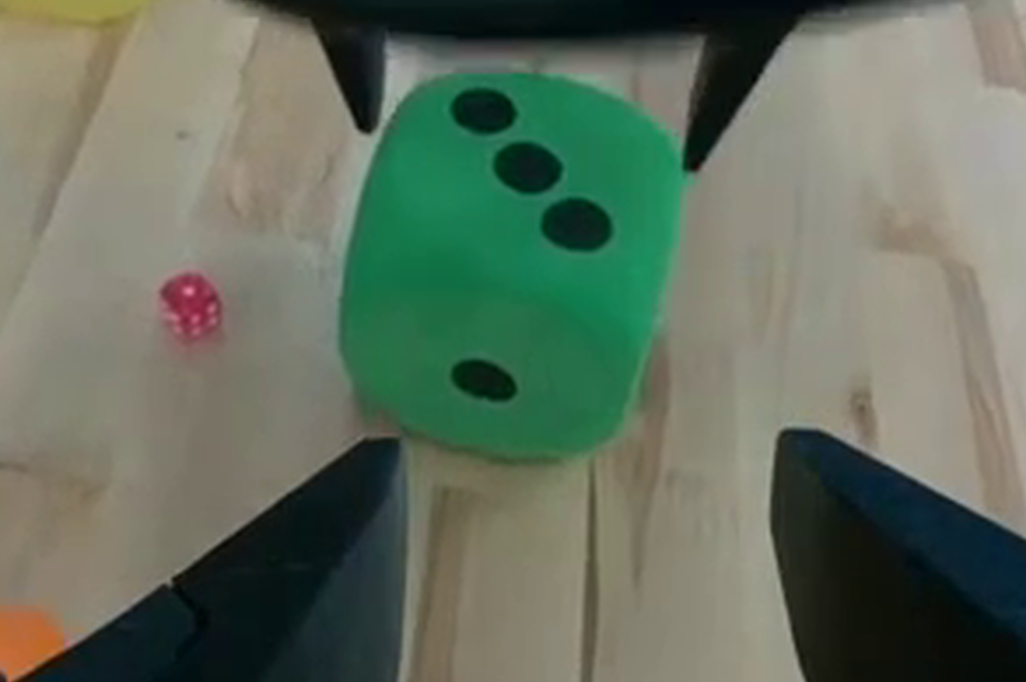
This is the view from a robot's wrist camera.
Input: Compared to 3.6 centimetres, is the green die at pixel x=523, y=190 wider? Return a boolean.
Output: True
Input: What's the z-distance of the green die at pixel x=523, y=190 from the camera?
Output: The depth is 28 centimetres.
